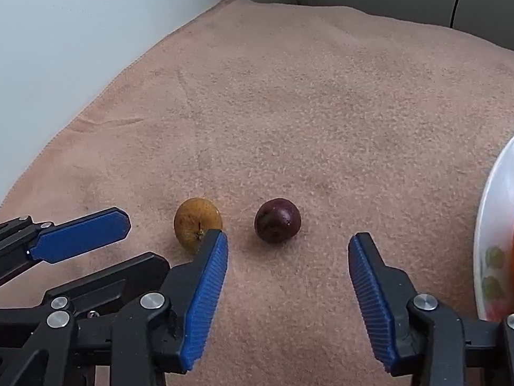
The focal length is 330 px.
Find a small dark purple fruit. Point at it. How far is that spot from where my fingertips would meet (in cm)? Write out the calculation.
Where the fingertips would meet: pixel (287, 245), depth ≈ 12.9 cm
Small dark purple fruit: pixel (277, 220), depth ≈ 15.7 cm
Forward = object depth − fingertip depth = 15.7 − 12.9 = 2.8 cm
Right of the fingertips ≈ -0.5 cm
Down from the fingertips ≈ -0.5 cm
Straight-line distance = √(forward² + right² + down²) = √(2.8² + (-0.5)² + (-0.5)²) = 2.9 cm
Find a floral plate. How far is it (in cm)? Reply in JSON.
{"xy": [493, 188], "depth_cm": 11.9}
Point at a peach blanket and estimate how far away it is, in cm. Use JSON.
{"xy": [335, 98], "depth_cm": 22.3}
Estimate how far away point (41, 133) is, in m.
0.26
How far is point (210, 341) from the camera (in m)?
0.14
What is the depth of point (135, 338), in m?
0.06
